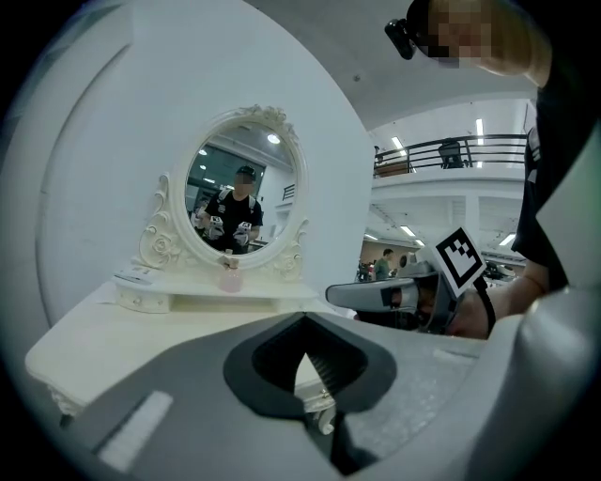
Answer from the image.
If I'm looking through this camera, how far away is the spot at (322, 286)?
I'd estimate 82.3 centimetres.
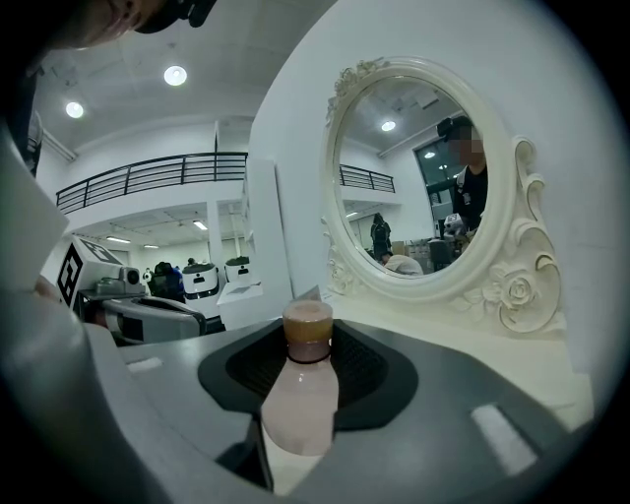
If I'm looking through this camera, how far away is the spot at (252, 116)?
I'd estimate 312.3 centimetres.
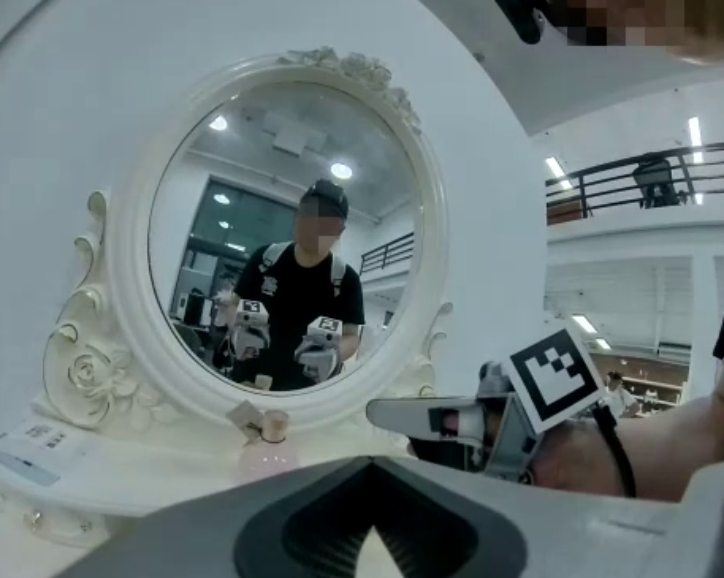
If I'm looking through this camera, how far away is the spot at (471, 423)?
I'd estimate 14.8 centimetres.
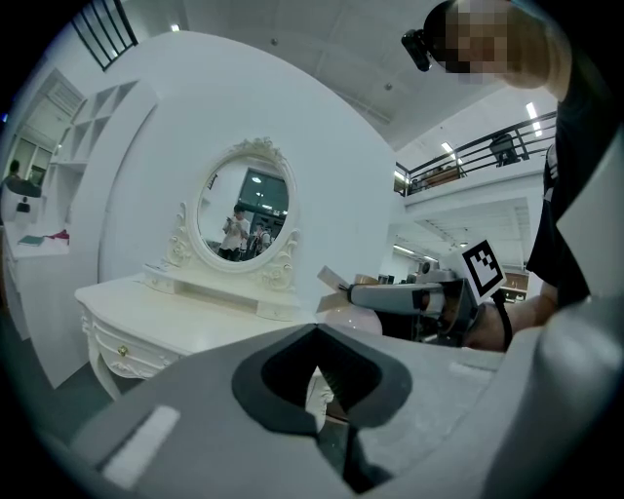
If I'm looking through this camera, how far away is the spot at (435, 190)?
I'd estimate 211.1 centimetres.
